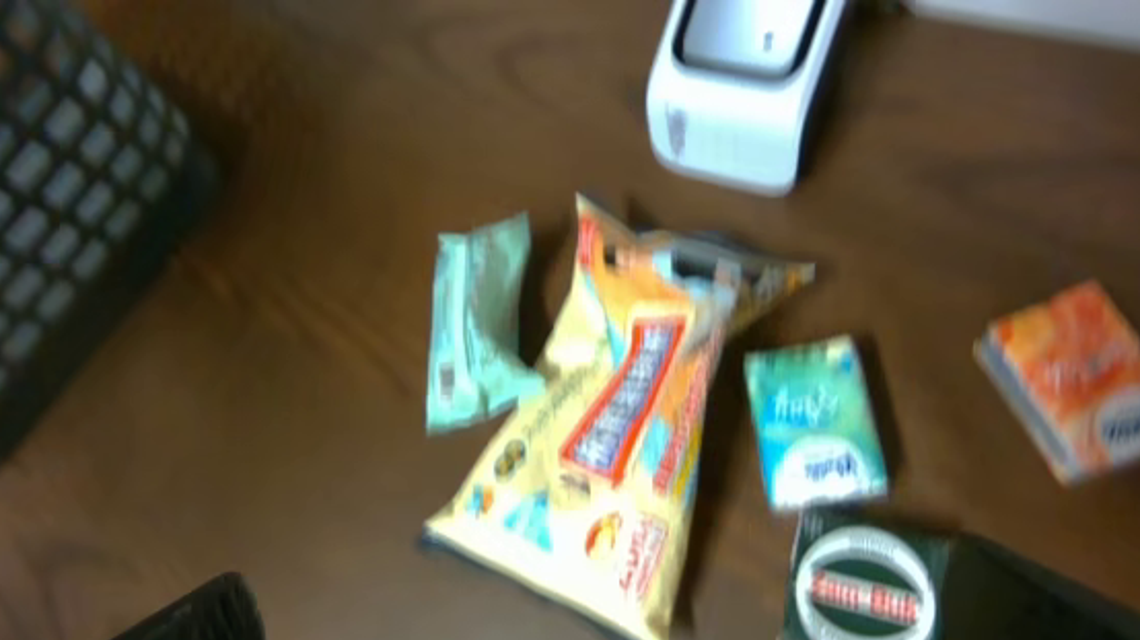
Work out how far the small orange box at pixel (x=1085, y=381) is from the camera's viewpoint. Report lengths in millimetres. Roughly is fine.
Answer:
The depth of the small orange box at pixel (x=1085, y=381) is 280 millimeters.
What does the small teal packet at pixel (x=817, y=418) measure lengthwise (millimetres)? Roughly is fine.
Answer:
Lengthwise, the small teal packet at pixel (x=817, y=418) comes in at around 74 millimeters.
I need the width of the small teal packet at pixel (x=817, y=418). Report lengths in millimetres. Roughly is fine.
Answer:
The width across the small teal packet at pixel (x=817, y=418) works out to 53 millimeters.
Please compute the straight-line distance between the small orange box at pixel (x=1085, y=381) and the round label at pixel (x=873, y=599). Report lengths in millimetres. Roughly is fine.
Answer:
The actual distance between the small orange box at pixel (x=1085, y=381) and the round label at pixel (x=873, y=599) is close to 129 millimeters.
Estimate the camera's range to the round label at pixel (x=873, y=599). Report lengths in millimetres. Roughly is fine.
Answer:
Relative to the camera, the round label at pixel (x=873, y=599) sits at a depth of 281 millimeters.
